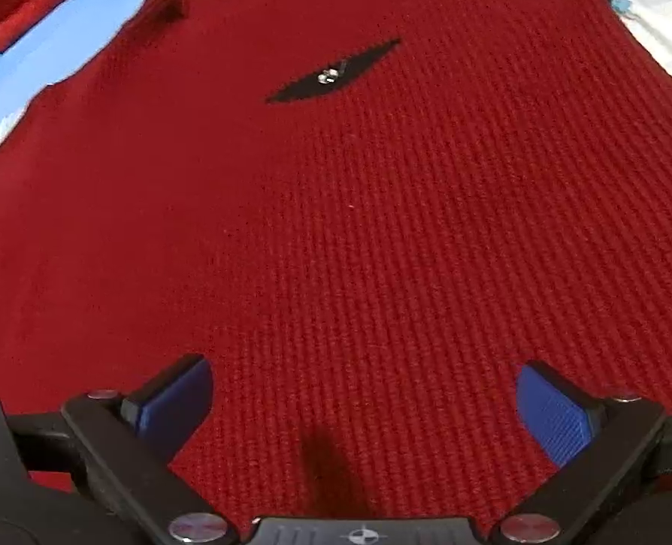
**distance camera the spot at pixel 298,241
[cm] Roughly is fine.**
26

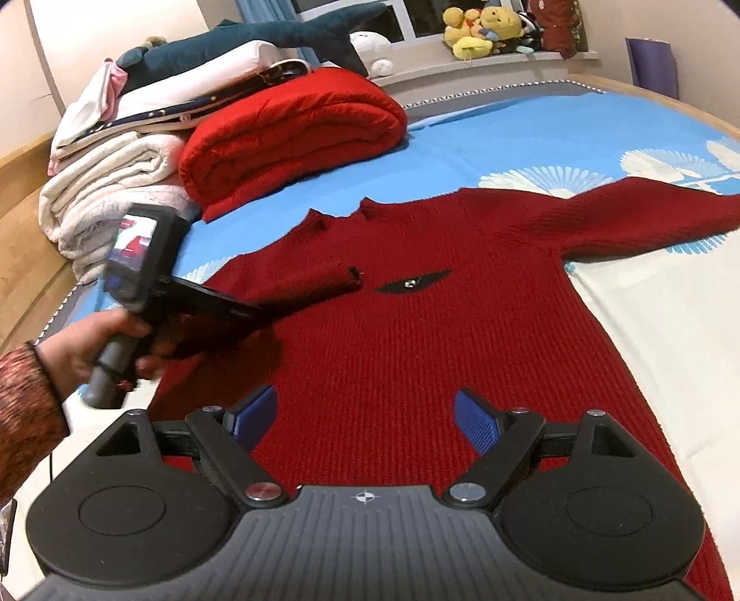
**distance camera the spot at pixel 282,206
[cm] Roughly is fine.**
71

